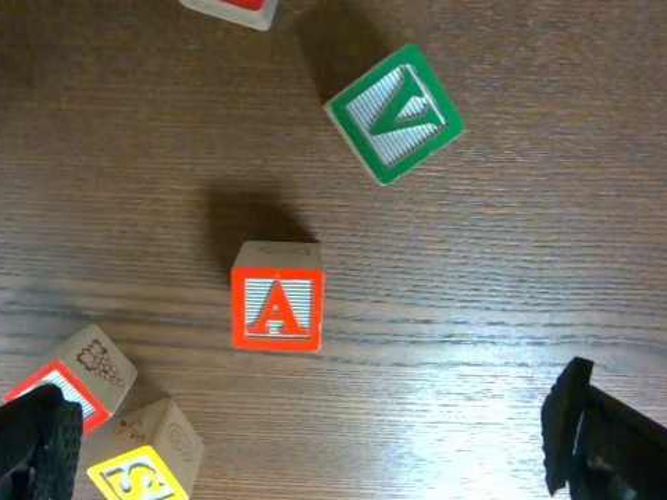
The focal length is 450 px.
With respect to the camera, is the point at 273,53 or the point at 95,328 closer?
the point at 273,53

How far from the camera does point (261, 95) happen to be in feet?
0.522

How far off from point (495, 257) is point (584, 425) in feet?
0.343

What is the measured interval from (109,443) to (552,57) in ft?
0.731

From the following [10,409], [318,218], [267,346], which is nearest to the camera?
[10,409]

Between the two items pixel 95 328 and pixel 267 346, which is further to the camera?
pixel 95 328

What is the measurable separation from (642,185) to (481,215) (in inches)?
2.40

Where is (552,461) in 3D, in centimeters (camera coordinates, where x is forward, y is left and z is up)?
(9.6, -4.4, -4.3)

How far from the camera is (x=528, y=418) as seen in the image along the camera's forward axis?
0.209 metres

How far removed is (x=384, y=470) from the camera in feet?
0.698

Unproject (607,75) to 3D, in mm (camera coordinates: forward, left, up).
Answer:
(168, -96, 62)

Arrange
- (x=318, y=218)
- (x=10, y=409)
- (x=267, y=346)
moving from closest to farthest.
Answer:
(x=10, y=409) → (x=267, y=346) → (x=318, y=218)

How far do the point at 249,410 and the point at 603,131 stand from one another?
0.179 metres

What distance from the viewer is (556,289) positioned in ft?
0.626

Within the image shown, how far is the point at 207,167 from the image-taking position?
0.165 m

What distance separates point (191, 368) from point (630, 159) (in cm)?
19.1

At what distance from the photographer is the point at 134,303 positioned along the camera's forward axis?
0.179m

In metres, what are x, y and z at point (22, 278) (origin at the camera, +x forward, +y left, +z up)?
(0.172, 0.127, -0.012)

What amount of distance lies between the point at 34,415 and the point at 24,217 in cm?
12.2

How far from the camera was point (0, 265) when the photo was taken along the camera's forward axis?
17.0cm

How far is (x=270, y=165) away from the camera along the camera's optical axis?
0.547 ft

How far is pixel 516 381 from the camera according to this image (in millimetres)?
202
